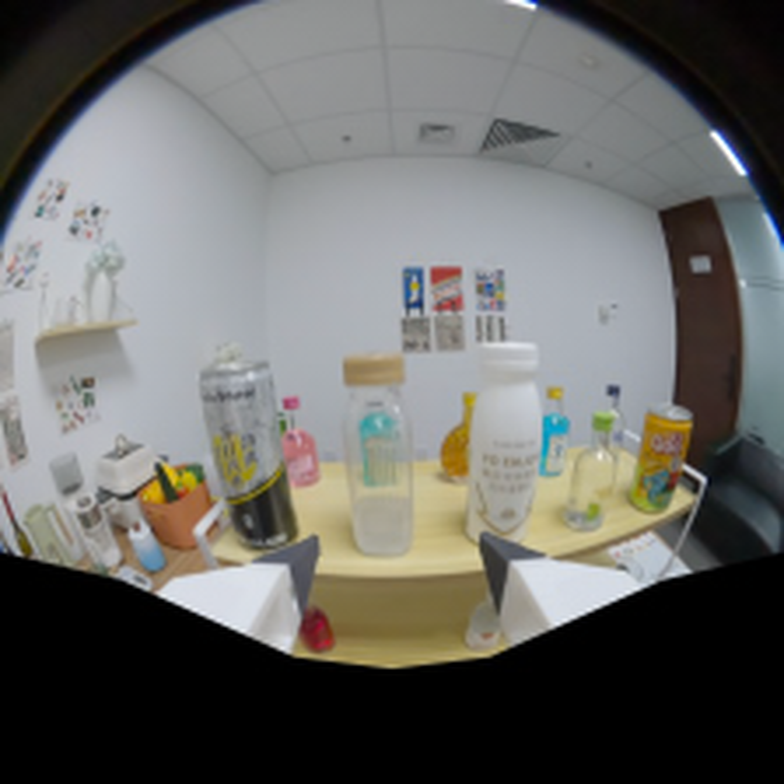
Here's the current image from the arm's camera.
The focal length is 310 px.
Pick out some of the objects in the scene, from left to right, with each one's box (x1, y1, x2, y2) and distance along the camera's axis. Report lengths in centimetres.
orange basket: [136, 480, 210, 550]; 54.4 cm
black silver can: [200, 360, 298, 550]; 17.7 cm
pink bottle: [284, 396, 318, 486]; 31.1 cm
clear glass bottle: [343, 354, 413, 556]; 18.4 cm
clear glass bottle: [441, 392, 476, 483]; 30.3 cm
white bottle: [466, 343, 542, 542]; 18.3 cm
clear glass bottle: [539, 388, 570, 476]; 29.3 cm
clear glass bottle: [564, 410, 616, 532]; 19.1 cm

